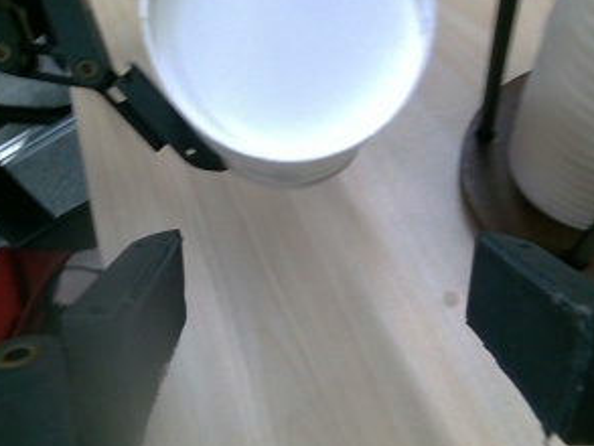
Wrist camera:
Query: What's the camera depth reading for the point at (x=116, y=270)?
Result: 0.080 meters
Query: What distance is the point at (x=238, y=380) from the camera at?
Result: 0.192 meters
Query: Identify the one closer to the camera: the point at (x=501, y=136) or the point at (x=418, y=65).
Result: The point at (x=418, y=65)
